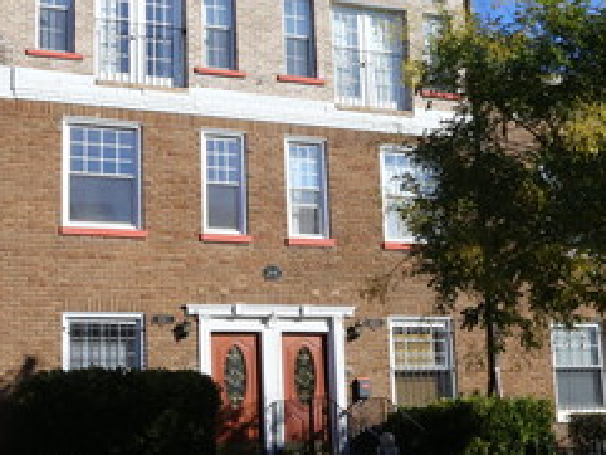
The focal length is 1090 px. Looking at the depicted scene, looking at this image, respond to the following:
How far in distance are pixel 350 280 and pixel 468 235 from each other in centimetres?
792

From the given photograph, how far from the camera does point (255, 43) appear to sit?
20356 millimetres

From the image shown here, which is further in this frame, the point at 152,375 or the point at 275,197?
the point at 275,197

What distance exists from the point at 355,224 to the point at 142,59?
16.4 feet

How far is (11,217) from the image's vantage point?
1766cm

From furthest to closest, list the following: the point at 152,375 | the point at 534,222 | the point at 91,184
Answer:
the point at 91,184, the point at 152,375, the point at 534,222

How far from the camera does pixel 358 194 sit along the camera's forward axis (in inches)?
814

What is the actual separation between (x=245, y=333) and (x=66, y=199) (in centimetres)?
388

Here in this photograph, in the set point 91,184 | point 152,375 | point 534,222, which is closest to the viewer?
point 534,222

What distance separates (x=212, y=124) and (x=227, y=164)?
775mm

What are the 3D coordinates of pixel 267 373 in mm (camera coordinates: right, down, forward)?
(-626, 2553, 19072)

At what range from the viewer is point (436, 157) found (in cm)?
1302

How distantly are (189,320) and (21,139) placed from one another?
4.16 m

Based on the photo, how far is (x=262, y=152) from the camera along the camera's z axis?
19.9 metres

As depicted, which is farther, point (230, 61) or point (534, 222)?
point (230, 61)

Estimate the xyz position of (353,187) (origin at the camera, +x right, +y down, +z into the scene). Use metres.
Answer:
(0.94, -0.76, 20.63)

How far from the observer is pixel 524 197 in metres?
12.0

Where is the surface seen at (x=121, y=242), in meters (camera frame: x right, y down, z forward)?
(-3.08, 0.25, 18.38)

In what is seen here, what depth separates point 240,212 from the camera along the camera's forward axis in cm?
1963

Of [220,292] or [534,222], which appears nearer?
[534,222]

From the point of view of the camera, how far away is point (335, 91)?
21.0 m

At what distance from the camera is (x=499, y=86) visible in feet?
41.1

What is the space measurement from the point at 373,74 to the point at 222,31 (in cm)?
319
